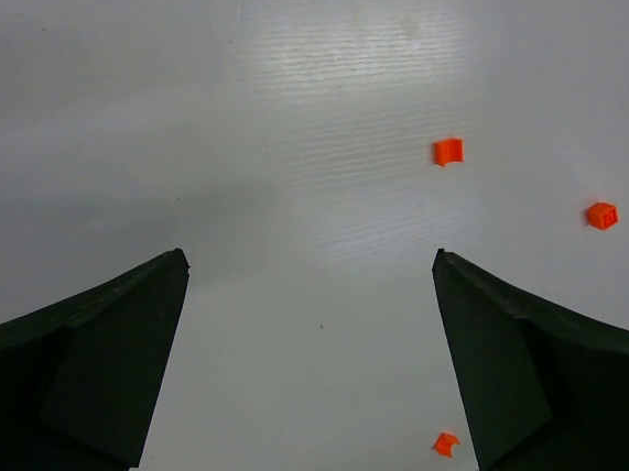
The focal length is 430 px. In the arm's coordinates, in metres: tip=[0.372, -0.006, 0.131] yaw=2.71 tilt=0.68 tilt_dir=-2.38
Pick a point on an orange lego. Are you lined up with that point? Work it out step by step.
Orange lego: pixel (602, 215)
Spot straight below the gripper: (258, 192)
Offset right in the image ≈ 0.270 m
Offset up in the image ≈ -0.037 m
Image right, in the arm's axes = (cos(yaw), sin(yaw)) = (cos(2.71), sin(2.71)) = (-0.908, 0.418)
Image up, in the arm's axes = (-sin(yaw), cos(yaw)) = (-0.418, -0.908)
Move = offset right * image right + offset up * image up = 0.270 * (-0.908, 0.418) + (-0.037) * (-0.418, -0.908) = (-0.230, 0.146) m
Target = tip + move = (0.372, -0.006) + (-0.230, 0.146) = (0.142, 0.140) m
Length of the move = sqrt((-0.230)^2 + 0.146^2) = 0.272 m
Lined up (within 0.02 m)? 0.272 >= 0.02, so no
